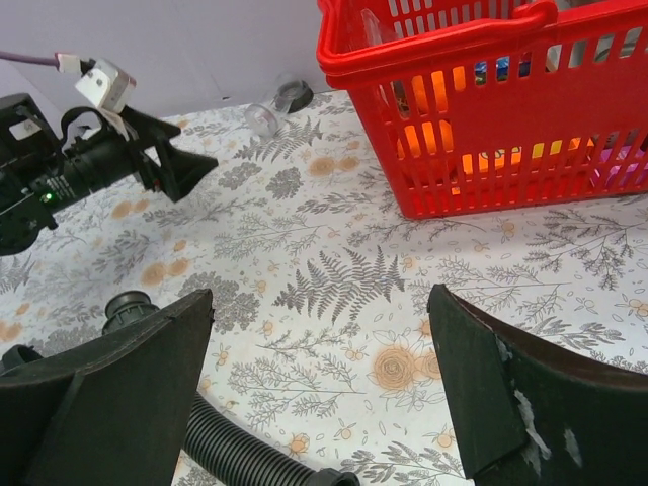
- How far apart are the spot at [403, 155] and the spot at [138, 282] in real space, point to point? Reply in plain English.
- The estimated distance from the spot at [138, 282] to the spot at [403, 155] is 408 mm.
- The spot at [583, 338] further away than the spot at [118, 243]?
- No
- Tell me if the spot at [138, 282] is farther away than the spot at [409, 218].
- Yes
- How far away from the viewer does the spot at [403, 155] sit? Reply in plain English.
- The spot at [403, 155] has a depth from the camera of 406 mm.
- Estimate how far from the lens the spot at [184, 166] is. Reply in plain English.
- Looking through the camera, the spot at [184, 166] is about 492 mm away.
- I want to know how far the spot at [277, 65] is from the camera. Reply in plain English.
- From the lens, the spot at [277, 65] is about 689 mm away.
- Distance from the spot at [118, 243] to the spot at [583, 338]? Reply in plain English.
- A straight line from the spot at [583, 338] to the spot at [118, 243] would be 630 mm long.
